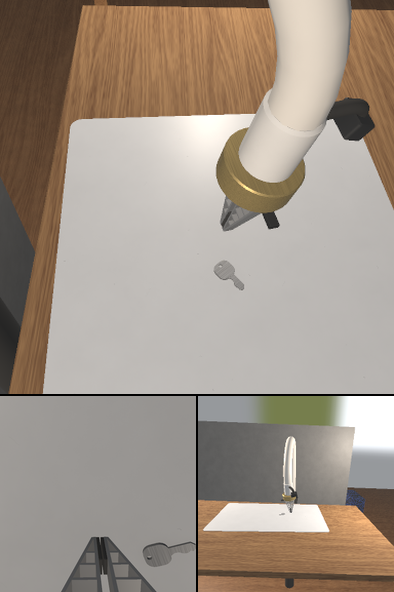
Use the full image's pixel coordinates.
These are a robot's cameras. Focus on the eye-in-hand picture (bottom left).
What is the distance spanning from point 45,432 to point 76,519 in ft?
0.24

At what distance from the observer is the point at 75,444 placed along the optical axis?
0.16 meters

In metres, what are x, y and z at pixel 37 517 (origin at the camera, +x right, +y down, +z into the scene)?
(-0.052, 0.020, 0.184)

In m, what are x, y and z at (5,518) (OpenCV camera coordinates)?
(-0.082, 0.022, 0.188)

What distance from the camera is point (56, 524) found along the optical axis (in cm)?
18.5

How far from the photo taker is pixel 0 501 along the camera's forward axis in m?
0.18

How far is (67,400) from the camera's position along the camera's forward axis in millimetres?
146

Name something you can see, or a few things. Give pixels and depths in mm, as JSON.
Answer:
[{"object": "key", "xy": [164, 553], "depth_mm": 182}]

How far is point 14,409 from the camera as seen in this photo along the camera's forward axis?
0.495 ft

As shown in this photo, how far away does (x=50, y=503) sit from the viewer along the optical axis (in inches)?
6.99

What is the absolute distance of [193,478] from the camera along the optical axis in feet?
0.52

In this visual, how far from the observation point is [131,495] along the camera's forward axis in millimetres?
168
